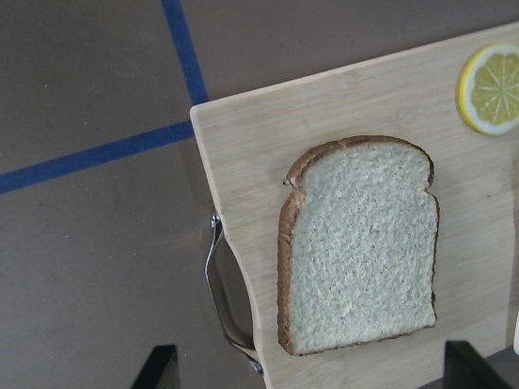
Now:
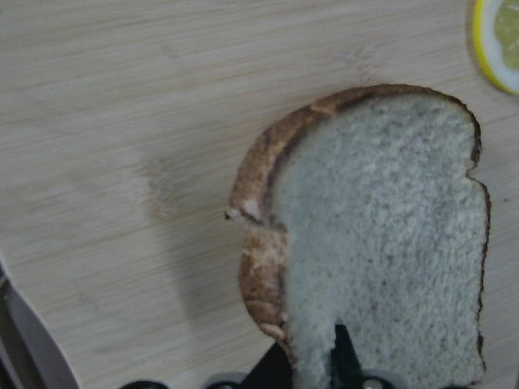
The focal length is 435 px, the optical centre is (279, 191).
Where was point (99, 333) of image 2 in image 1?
[266, 266]
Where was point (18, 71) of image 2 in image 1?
[240, 136]
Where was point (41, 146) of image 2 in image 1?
[247, 170]
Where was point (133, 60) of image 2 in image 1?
[289, 128]
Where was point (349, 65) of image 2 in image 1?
[392, 123]
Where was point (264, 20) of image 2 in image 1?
[349, 104]
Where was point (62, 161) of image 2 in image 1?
[256, 177]
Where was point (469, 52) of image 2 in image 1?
[458, 112]
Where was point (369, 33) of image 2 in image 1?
[402, 106]
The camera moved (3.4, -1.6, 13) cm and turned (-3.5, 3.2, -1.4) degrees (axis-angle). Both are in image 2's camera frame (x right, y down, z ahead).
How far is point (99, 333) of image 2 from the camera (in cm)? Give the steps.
In image 1: (266, 266)
Lens distortion: small
Without the rotation = (266, 266) rotated by (3.5, -3.2, 1.4) degrees = (240, 238)
Shift in x = 240 − 99 = 141 px
Pixels from centre = 240 − 279 = -39 px
Depth = (focal length × move right − pixels from centre × move ahead) / shift = (435 × 3.4 − (-39) × 13) / 141 = (1479 − (-507)) / 141 = 1986 / 141 = 14.1 cm
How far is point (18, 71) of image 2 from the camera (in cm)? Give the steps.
In image 1: (240, 136)
Lens distortion: small
Without the rotation = (240, 136) rotated by (3.5, -3.2, 1.4) degrees = (217, 107)
Shift in x = 217 − 18 = 199 px
Pixels from centre = 217 − 279 = -62 px
Depth = (focal length × move right − pixels from centre × move ahead) / shift = (435 × 3.4 − (-62) × 13) / 199 = (1479 − (-806)) / 199 = 2285 / 199 = 11.5 cm
